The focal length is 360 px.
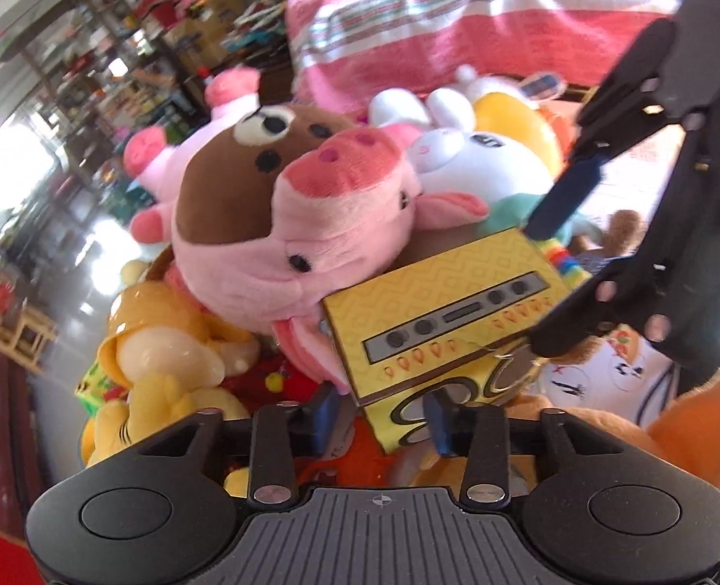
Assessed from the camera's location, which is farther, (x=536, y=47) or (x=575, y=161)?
(x=536, y=47)

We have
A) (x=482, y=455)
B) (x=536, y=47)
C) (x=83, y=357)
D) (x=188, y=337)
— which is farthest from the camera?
(x=83, y=357)

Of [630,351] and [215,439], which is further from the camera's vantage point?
[630,351]

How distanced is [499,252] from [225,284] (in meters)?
0.124

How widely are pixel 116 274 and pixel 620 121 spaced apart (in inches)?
93.64

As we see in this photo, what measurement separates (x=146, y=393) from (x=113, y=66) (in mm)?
3340

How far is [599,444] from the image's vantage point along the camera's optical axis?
0.226 ft

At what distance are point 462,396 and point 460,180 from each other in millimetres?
125

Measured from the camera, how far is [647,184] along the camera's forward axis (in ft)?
0.850

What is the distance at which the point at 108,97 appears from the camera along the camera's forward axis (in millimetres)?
1974

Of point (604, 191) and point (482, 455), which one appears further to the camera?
point (604, 191)

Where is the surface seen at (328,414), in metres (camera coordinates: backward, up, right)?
(-0.111, -0.039, -0.010)

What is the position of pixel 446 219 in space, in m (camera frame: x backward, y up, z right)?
(-0.180, 0.038, 0.044)

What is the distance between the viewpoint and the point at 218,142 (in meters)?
0.154

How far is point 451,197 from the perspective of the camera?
18.1 centimetres

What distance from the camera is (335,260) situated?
146 millimetres

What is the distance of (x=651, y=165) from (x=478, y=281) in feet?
1.015

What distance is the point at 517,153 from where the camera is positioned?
0.209 metres

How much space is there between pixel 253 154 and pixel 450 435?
0.438 feet

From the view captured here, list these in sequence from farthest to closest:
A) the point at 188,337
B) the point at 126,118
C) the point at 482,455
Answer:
the point at 126,118, the point at 188,337, the point at 482,455

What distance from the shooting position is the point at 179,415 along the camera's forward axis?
0.146 m

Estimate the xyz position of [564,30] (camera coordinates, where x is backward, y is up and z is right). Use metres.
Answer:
(-0.213, 0.229, 0.171)

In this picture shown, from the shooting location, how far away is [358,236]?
0.143m
